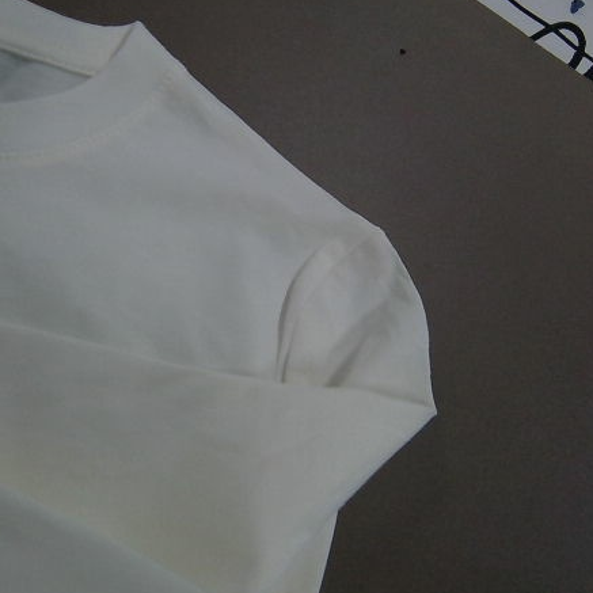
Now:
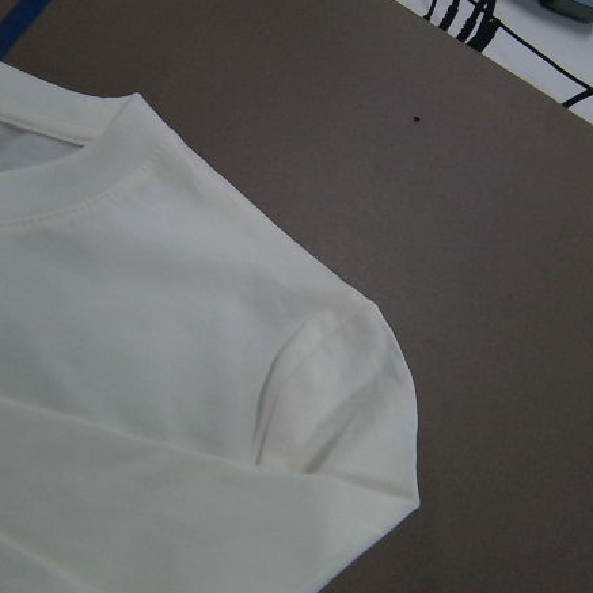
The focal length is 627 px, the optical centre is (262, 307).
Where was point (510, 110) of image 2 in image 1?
[487, 44]
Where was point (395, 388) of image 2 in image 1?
[406, 308]
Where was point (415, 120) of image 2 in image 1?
[401, 52]
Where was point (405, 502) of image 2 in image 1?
[426, 409]
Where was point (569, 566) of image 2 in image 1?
[557, 464]
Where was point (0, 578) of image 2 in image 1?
[57, 500]
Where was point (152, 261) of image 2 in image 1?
[168, 192]
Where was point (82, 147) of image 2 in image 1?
[89, 77]
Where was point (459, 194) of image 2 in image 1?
[445, 125]
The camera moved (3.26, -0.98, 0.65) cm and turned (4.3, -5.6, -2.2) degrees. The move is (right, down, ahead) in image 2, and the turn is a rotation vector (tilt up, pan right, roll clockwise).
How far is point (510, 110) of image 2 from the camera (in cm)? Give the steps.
Same point in image 1: (487, 44)
Lens distortion: small
Corrected for the turn = (487, 44) rotated by (-4.3, 5.6, 2.2) degrees = (561, 98)
Disparity in x = 561 − 510 = 51 px
Pixels from centre = 561 − 262 = 299 px
Depth = (focal length × move right − pixels from centre × move ahead) / disparity = (627 × 3.26 − 299 × 0.65) / 51 = (2044.02 − 194.35) / 51 = 1849.67 / 51 = 36.3 cm
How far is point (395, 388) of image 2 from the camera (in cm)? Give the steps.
Same point in image 1: (406, 308)
Lens distortion: small
Corrected for the turn = (406, 308) rotated by (-4.3, 5.6, 2.2) degrees = (472, 363)
Disparity in x = 472 − 395 = 77 px
Pixels from centre = 472 − 262 = 210 px
Depth = (focal length × move right − pixels from centre × move ahead) / disparity = (627 × 3.26 − 210 × 0.65) / 77 = (2044.02 − 136.5) / 77 = 1907.52 / 77 = 24.8 cm
